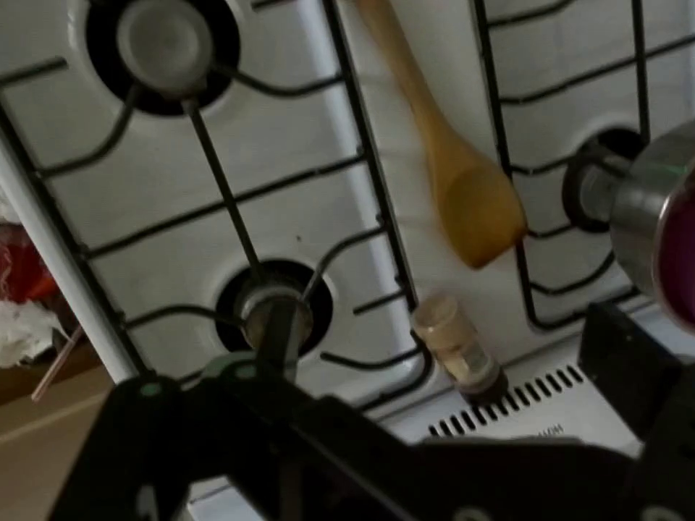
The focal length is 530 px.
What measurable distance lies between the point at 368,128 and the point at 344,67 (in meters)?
0.047

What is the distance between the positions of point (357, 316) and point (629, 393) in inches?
13.47

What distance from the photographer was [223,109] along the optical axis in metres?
0.390

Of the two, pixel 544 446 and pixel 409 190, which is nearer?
pixel 544 446

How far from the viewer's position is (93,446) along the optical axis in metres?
0.090

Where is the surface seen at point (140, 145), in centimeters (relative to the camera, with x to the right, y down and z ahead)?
(-15.0, -8.4, 38.2)

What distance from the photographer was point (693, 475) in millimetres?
79

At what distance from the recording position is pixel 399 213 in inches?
16.99

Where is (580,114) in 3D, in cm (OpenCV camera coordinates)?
(20.3, -12.7, 46.7)

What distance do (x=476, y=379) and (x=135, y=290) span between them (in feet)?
0.943

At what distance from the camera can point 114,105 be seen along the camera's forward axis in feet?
1.206

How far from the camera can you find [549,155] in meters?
0.471

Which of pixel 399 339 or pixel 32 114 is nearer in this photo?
pixel 32 114

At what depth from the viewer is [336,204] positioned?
435 millimetres

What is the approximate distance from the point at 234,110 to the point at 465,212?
7.76 inches

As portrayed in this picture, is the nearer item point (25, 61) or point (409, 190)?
point (25, 61)

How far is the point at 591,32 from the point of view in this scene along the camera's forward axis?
44.5cm
